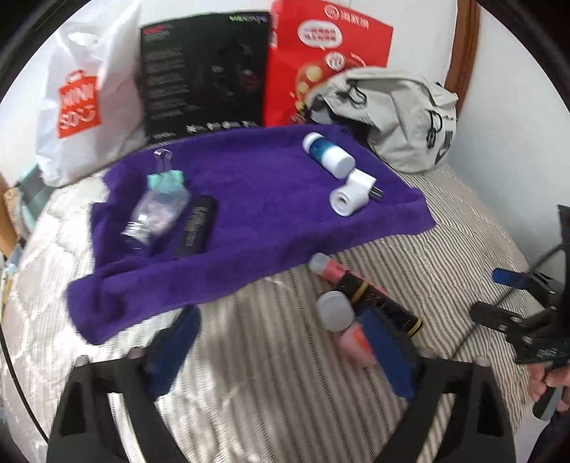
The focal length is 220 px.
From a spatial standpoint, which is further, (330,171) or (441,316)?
(330,171)

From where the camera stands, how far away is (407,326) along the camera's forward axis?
138 mm

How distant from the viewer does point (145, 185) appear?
22.7cm

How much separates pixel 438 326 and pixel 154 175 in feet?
1.102

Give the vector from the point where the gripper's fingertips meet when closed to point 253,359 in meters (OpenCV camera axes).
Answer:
(-0.019, 0.042, 0.003)

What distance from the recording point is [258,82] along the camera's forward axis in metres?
0.286

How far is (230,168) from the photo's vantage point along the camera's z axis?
26.4cm

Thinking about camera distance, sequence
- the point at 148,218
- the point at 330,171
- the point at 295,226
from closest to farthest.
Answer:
the point at 148,218 → the point at 295,226 → the point at 330,171

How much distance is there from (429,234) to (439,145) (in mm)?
203

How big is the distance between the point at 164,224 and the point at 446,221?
0.357 metres

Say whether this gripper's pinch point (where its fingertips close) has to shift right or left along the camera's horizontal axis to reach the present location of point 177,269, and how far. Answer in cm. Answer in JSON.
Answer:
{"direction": "left", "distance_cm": 6.8}

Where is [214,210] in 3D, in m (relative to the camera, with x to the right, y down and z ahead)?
(-0.066, -0.036, 0.206)

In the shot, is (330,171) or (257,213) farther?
(330,171)

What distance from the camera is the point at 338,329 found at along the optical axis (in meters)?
0.140

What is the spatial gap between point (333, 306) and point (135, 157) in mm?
292

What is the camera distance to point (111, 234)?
0.152 m

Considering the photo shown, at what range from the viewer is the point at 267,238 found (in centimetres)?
15.3

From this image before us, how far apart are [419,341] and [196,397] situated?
176 millimetres

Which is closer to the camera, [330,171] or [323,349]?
[323,349]

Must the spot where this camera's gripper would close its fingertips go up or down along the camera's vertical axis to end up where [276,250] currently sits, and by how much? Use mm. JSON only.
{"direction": "up", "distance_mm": 32}

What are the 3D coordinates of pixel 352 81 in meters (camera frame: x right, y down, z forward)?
(0.105, -0.248, 0.244)

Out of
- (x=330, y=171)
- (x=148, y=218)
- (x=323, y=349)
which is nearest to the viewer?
(x=323, y=349)

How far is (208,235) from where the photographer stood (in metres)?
0.189

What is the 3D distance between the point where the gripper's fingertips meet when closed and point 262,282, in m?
0.046

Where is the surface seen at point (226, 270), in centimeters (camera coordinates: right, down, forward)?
(-3.8, 1.6, 14.7)

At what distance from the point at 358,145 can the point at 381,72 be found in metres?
0.128

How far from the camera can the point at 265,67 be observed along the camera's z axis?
26.6cm
